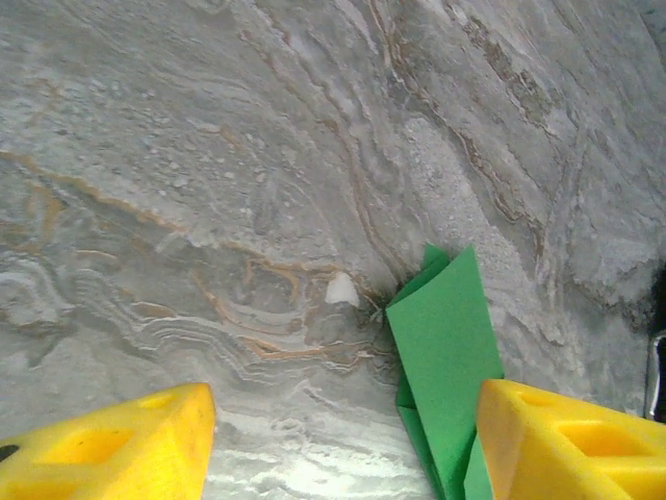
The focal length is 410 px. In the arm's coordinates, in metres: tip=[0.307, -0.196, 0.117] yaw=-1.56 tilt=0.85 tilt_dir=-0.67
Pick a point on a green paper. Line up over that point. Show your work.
Green paper: pixel (438, 315)
Spot straight below the gripper: (206, 366)
Error right in the image: about 0.130 m
Error up in the image: about 0.023 m
Image right, in the arm's axes = (cos(yaw), sin(yaw)) = (cos(-1.56), sin(-1.56)) = (0.011, -1.000)
Image up, in the arm's axes = (-sin(yaw), cos(yaw)) = (1.000, 0.011)
Move = error right * image right + error up * image up = 0.130 * (0.011, -1.000) + 0.023 * (1.000, 0.011) = (0.024, -0.130) m
New position = tip + move = (0.307, -0.196) + (0.024, -0.130) = (0.331, -0.326) m
Distance to move = sqrt(0.024^2 + (-0.130)^2) = 0.132 m
Lined up before the move (within 0.02 m)? 0.132 >= 0.02, so no
